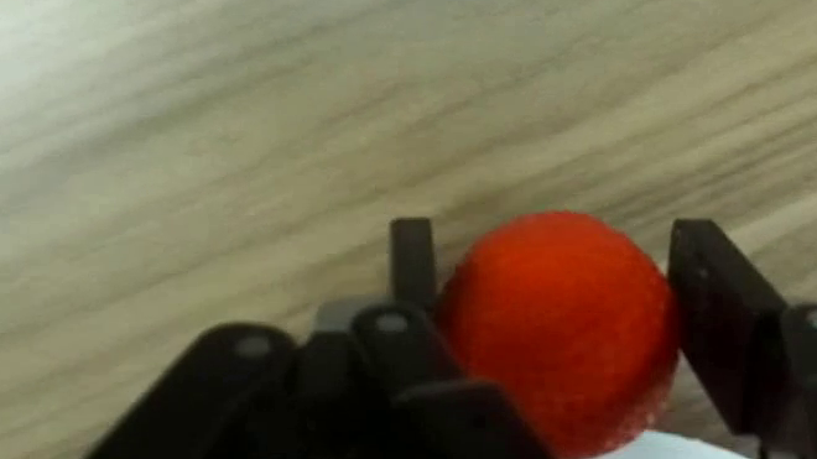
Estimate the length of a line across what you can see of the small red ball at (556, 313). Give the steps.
Real span ≈ 4.4 cm
Edges: (479, 241), (660, 411)
Apparent span = √((660 − 479)² + (411 − 241)²) = 248 px
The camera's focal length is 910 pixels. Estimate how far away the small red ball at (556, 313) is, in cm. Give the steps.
Distance from the camera = focal length × real span / apparent span = 910 × 4.4 / 248 = 16.1 cm
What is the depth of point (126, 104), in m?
0.20
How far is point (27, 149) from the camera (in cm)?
19.7
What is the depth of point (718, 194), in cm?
21.6
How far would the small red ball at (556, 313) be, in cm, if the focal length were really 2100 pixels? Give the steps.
Distance from the camera = focal length × real span / apparent span = 2100 × 4.4 / 248 = 37.3 cm
